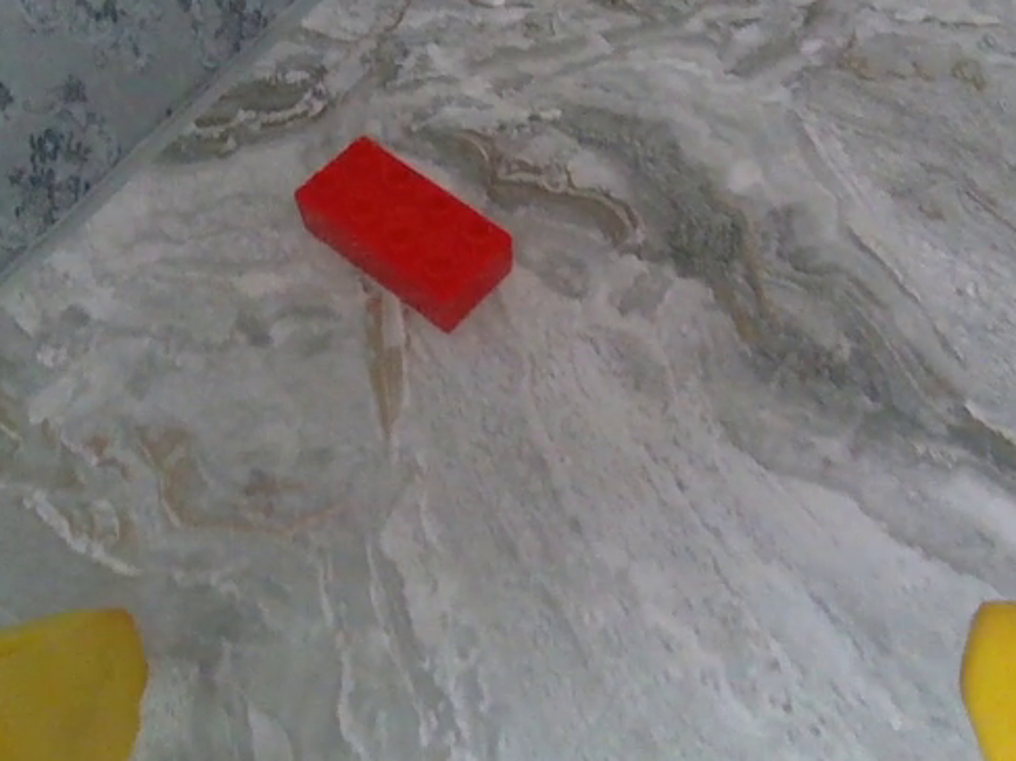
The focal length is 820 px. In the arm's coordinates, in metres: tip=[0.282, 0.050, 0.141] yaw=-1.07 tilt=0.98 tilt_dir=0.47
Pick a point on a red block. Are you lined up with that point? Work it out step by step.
Red block: pixel (399, 230)
Where the gripper would land if lowered vertically: (522, 750)
Error right in the picture ≈ -0.041 m
Error up in the picture ≈ 0.142 m
Picture right, in the arm's axes = (cos(yaw), sin(yaw)) = (cos(-1.07), sin(-1.07)) = (0.480, -0.877)
Picture up, in the arm's axes = (-sin(yaw), cos(yaw)) = (0.877, 0.480)
Move = error right × picture right + error up × picture up = -0.041 × (0.480, -0.877) + 0.142 × (0.877, 0.480) = (0.105, 0.104) m
Target = tip + move = (0.282, 0.050) + (0.105, 0.104) = (0.387, 0.154) m
Distance to move = √(0.105² + 0.104²) = 0.148 m
Lined up (within 0.02 m)? 0.148 ≥ 0.02, so no
